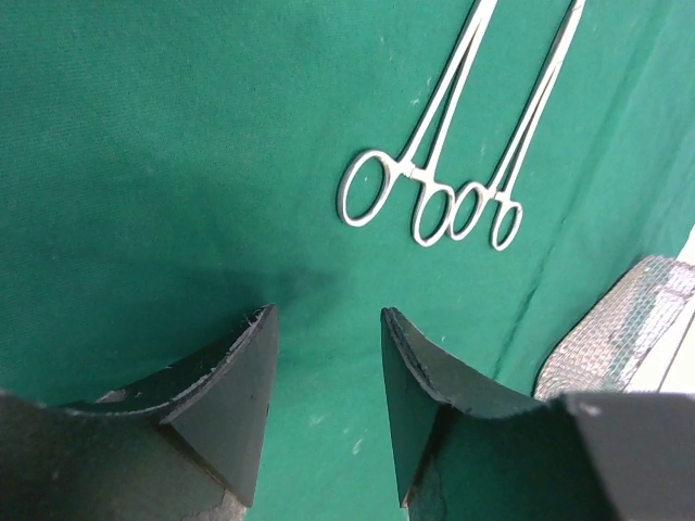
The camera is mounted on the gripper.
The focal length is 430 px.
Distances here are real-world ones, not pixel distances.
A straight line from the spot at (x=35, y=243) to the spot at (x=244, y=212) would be 5.3 cm long.
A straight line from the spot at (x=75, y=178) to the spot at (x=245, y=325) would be 5.6 cm long.
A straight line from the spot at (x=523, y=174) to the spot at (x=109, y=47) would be 20.3 cm long.
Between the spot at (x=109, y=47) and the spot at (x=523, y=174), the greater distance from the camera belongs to the spot at (x=523, y=174).
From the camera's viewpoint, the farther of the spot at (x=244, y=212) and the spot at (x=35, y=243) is the spot at (x=244, y=212).
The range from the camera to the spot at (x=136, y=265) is 11.2 cm.
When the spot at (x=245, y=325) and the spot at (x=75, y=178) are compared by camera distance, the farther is the spot at (x=245, y=325).
